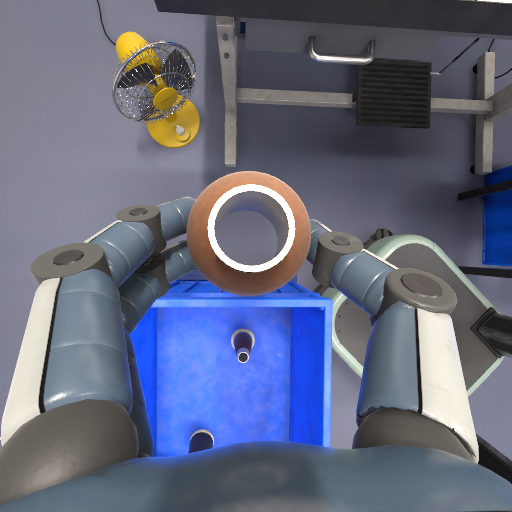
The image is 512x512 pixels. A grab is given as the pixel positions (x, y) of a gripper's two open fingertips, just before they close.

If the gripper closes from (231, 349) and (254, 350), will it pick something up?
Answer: Yes

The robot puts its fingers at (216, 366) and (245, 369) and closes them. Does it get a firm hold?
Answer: No

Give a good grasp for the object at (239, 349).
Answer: [[228, 348], [258, 347]]

